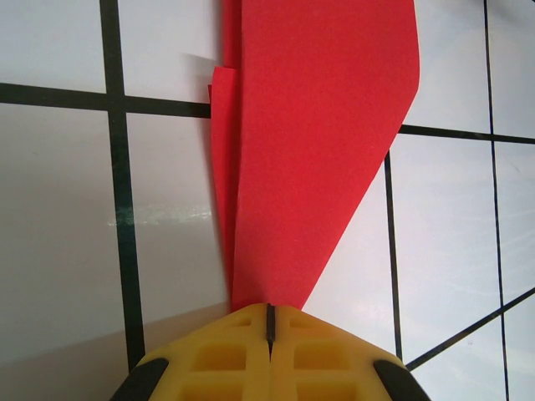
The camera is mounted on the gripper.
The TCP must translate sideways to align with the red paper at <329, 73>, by 19 mm to the right.
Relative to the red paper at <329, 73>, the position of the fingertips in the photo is lower.
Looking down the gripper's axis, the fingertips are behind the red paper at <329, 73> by 47 mm.
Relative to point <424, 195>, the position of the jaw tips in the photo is lower.
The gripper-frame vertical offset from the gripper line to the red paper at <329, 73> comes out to 62 mm up.
